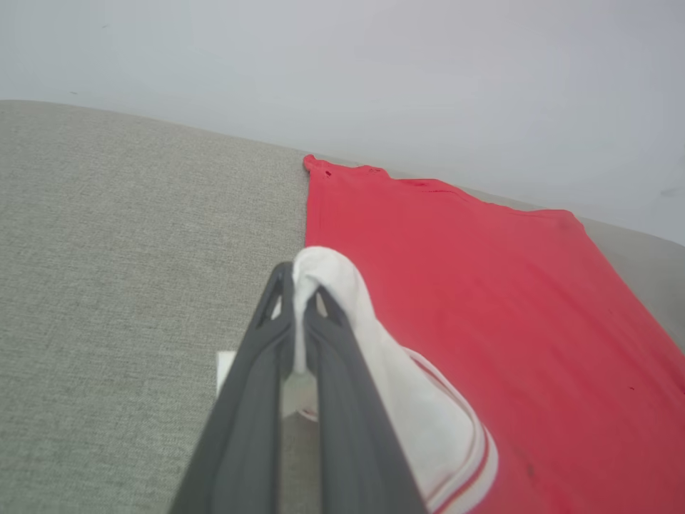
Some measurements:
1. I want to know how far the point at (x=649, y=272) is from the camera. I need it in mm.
435 mm from the camera.
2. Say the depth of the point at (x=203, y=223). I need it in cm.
Its depth is about 26.8 cm.
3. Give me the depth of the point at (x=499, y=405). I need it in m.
Roughly 0.230 m.
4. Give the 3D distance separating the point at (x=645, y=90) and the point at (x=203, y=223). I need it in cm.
The distance is about 72.7 cm.
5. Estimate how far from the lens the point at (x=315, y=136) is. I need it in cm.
Roughly 59.4 cm.
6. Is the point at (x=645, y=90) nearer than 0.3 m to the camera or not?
No.
